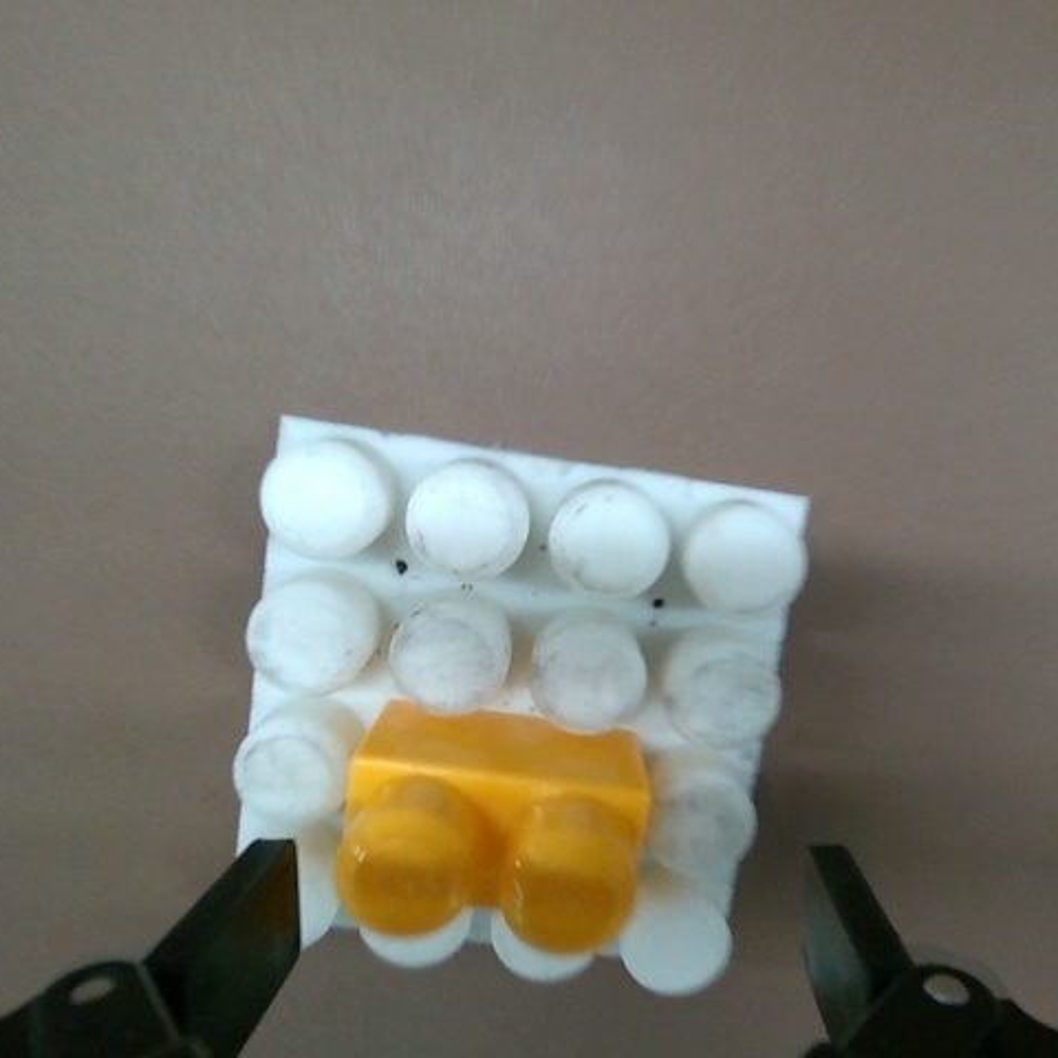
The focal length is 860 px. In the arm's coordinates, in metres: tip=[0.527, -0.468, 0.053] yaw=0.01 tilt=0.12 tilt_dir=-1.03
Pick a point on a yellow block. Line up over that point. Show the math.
Yellow block: pixel (510, 814)
Where the gripper would land: (554, 861)
Gap right in the picture ~ -0.009 m
Gap up in the picture ~ 0.004 m
Picture right, in the arm's axes = (cos(yaw), sin(yaw)) = (cos(0.01), sin(0.01)) = (1.000, 0.010)
Picture up, in the arm's axes = (-sin(yaw), cos(yaw)) = (-0.010, 1.000)
Move = gap right * picture right + gap up * picture up = -0.009 * (1.000, 0.010) + 0.004 * (-0.010, 1.000) = (-0.009, 0.004) m
Target = tip + move = (0.527, -0.468) + (-0.009, 0.004) = (0.518, -0.464) m
Length of the move = sqrt((-0.009)**2 + 0.004**2) = 0.010 m
Lined up to begin with (within 0.02 m)? 0.010 < 0.02, so yes
